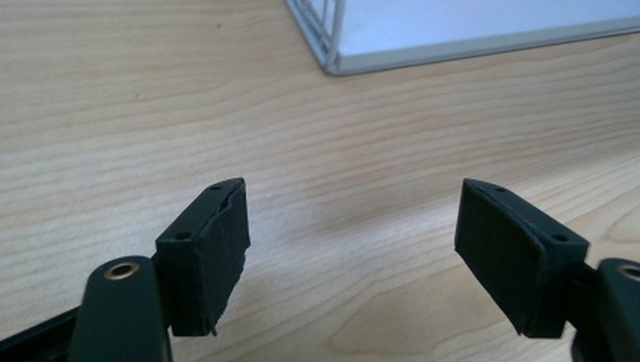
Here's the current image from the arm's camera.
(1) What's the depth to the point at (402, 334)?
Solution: 4.5 inches
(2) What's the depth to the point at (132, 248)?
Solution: 4.8 inches
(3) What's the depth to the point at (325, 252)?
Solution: 5.0 inches
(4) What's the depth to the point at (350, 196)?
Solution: 5.6 inches
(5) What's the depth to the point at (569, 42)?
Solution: 8.9 inches
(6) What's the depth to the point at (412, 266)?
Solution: 5.1 inches
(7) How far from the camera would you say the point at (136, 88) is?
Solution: 6.4 inches
